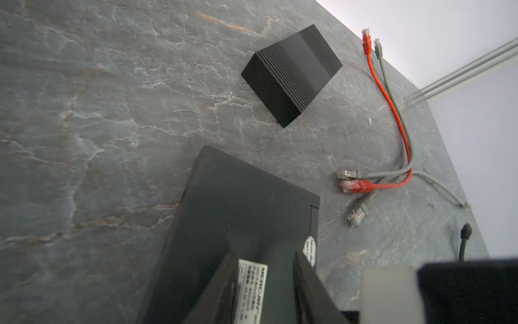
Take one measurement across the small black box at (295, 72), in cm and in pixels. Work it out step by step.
Physical span ≈ 6.4 cm
Endpoints: (273, 44), (314, 97)
Span in the image = √((314 - 273)² + (97 - 44)²) = 67 px
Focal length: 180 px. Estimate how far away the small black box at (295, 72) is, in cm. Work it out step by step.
Distance = focal length × physical span / span in the image = 180 × 6.4 / 67 = 17.2 cm
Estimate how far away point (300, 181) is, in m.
0.180
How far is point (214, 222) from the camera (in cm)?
10.0
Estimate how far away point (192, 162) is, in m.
0.130
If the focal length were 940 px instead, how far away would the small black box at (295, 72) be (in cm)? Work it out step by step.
Distance = focal length × physical span / span in the image = 940 × 6.4 / 67 = 89.8 cm
